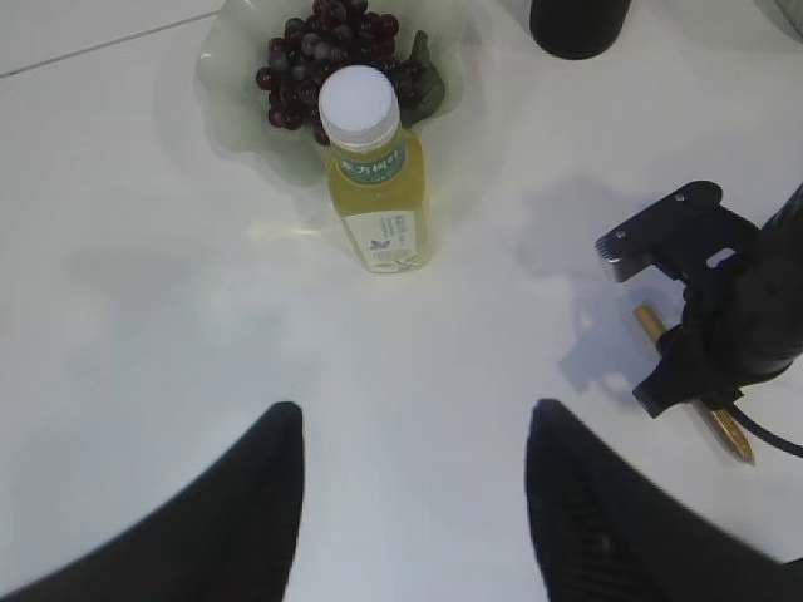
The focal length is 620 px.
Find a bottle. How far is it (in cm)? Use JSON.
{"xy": [374, 169], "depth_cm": 34.2}
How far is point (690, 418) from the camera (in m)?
0.446
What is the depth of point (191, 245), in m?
0.520
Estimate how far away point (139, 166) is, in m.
0.547
